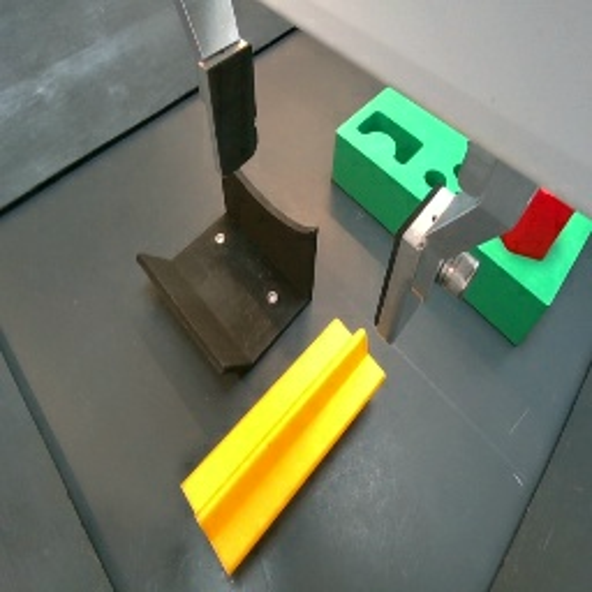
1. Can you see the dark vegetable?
no
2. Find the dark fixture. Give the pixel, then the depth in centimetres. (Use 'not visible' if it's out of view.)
(232, 278), 34.5 centimeters
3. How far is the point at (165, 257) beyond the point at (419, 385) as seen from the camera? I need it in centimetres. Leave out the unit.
5.8
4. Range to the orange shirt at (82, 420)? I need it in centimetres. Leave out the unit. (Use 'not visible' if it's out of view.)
not visible
